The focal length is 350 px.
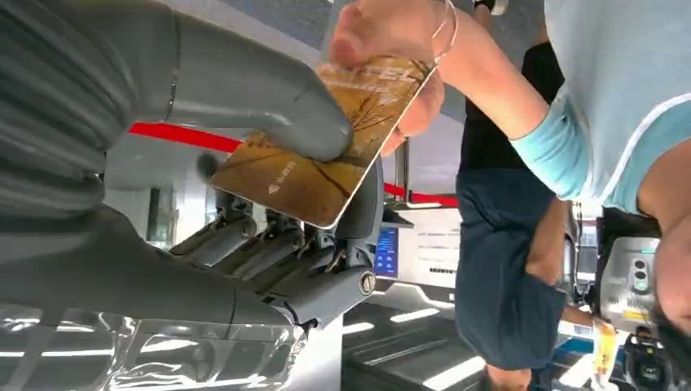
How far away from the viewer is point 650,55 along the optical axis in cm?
46.7

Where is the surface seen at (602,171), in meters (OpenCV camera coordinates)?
(0.395, -0.041, 0.537)

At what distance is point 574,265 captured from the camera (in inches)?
64.95

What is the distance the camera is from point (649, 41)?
46.6 cm

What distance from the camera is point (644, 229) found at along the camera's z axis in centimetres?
139.0

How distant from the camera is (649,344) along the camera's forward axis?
147.8 cm

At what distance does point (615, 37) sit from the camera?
498mm

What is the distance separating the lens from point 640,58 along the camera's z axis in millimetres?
474

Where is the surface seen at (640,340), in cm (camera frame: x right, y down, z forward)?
(125.4, 60.9, 148.5)

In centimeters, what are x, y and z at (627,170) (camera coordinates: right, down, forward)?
(41.2, -4.0, 51.0)

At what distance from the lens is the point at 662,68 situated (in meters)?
0.458

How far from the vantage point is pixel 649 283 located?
136.2cm
